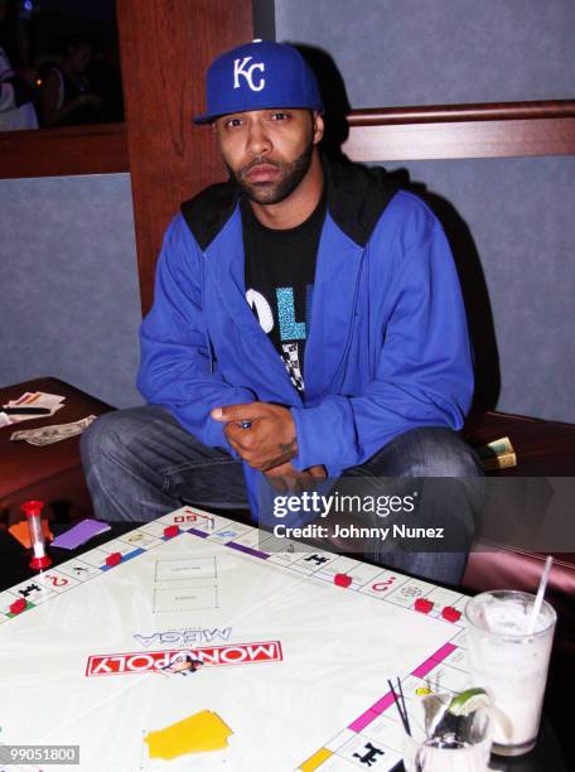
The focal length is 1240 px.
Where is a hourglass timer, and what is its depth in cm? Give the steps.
Pixel: (37, 534)
Endpoints: (32, 501), (42, 568)
Apparent size = sqrt((42 - 32)^2 + (568 - 501)^2) = 68 px
True size ≈ 7.8 cm
Depth = focal length * true size / apparent size = 1240 * 7.8 / 68 = 142.2 cm
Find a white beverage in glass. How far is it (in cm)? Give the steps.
Pixel: (511, 662)
Endpoints: (503, 590), (518, 754)
Apparent size = sqrt((518 - 503)^2 + (754 - 590)^2) = 165 px
True size ≈ 15.0 cm
Depth = focal length * true size / apparent size = 1240 * 15.0 / 165 = 112.7 cm
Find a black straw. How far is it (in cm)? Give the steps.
Pixel: (400, 705)
Endpoints: (389, 679), (410, 736)
Apparent size = sqrt((410 - 389)^2 + (736 - 679)^2) = 61 px
True size ≈ 5.7 cm
Depth = focal length * true size / apparent size = 1240 * 5.7 / 61 = 115.9 cm
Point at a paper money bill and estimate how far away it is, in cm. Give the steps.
Pixel: (52, 432)
Endpoints: (10, 439), (95, 419)
Apparent size = sqrt((95 - 10)^2 + (439 - 419)^2) = 87 px
True size ≈ 15.0 cm
Depth = focal length * true size / apparent size = 1240 * 15.0 / 87 = 213.8 cm
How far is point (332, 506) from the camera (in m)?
1.790
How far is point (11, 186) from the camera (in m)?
2.618
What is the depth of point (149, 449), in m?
1.849
